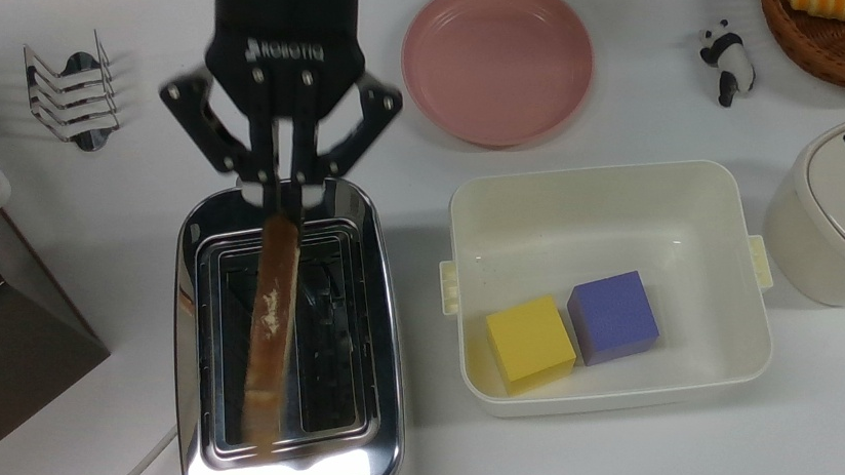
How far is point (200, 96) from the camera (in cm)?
48.8
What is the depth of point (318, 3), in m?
0.46
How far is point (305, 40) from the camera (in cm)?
48.7
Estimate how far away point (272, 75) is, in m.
0.49
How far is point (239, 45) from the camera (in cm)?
48.4
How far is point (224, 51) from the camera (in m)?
0.48
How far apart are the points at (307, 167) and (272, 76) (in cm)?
5.3
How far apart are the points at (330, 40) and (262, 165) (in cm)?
7.8
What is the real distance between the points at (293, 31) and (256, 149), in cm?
7.4
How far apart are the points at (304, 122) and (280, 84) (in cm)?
2.4
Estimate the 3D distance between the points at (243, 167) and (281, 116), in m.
0.04
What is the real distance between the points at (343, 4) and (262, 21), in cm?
4.3
